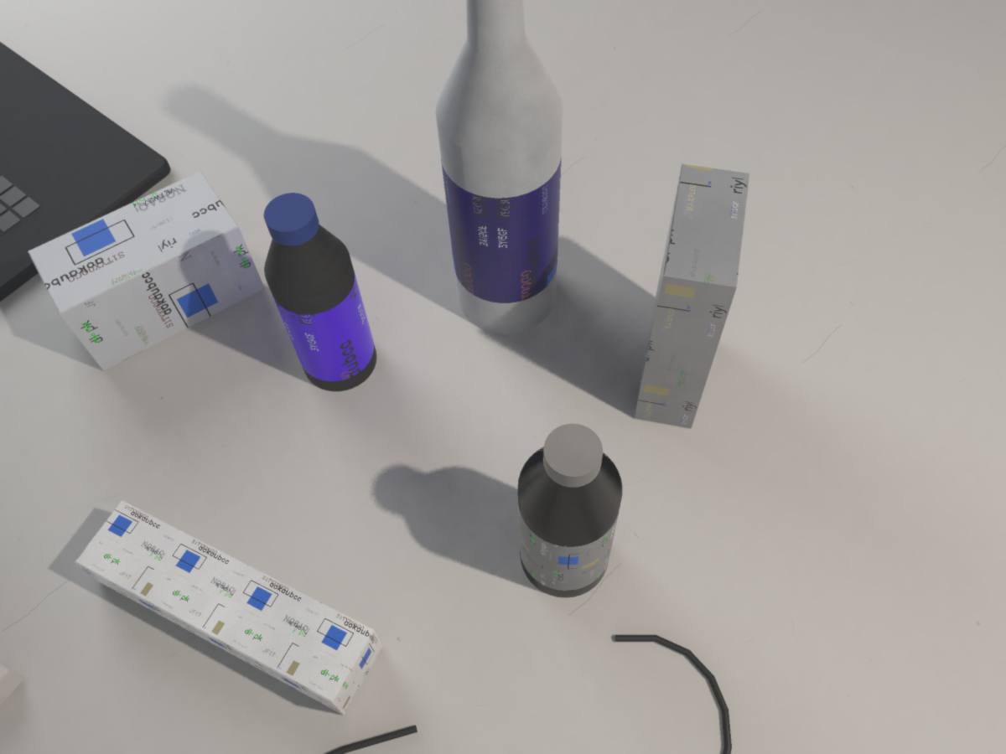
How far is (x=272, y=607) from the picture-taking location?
21.33 inches

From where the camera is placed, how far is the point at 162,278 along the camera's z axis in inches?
25.28

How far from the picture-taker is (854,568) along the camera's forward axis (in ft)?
1.914

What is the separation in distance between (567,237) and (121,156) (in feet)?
1.267

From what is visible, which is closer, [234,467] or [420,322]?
[234,467]

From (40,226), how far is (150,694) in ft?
1.298

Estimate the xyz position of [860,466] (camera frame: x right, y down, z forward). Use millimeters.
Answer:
(243, 61, 620)

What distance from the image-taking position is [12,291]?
71.3 cm

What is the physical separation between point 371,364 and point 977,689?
0.443 m

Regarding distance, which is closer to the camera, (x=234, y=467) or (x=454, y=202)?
(x=454, y=202)

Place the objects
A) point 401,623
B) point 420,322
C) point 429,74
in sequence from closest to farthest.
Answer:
point 401,623
point 420,322
point 429,74

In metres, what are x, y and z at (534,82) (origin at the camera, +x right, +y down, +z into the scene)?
(0.018, -0.165, 0.509)

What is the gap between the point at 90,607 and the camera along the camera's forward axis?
1.917 feet

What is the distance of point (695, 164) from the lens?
0.766 m

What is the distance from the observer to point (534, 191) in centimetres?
55.8

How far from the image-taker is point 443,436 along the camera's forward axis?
0.640m

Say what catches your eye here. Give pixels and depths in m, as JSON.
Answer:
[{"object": "bottle", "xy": [318, 296], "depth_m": 0.564}]

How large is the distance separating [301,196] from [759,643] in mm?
389
